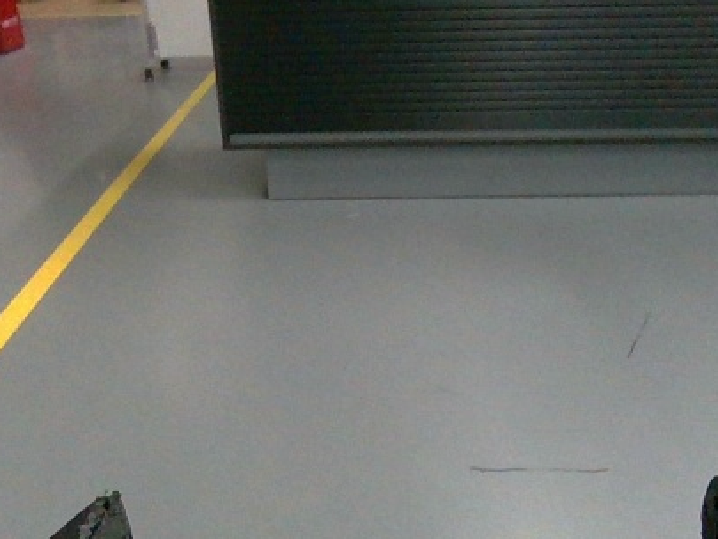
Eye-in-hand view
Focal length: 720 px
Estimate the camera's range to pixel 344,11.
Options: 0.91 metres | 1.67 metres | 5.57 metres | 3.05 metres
1.67 metres
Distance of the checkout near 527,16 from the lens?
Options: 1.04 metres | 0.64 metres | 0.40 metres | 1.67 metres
1.67 metres
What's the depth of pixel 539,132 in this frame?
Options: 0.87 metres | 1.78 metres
1.78 metres
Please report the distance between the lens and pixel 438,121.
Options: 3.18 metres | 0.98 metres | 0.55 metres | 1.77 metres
1.77 metres
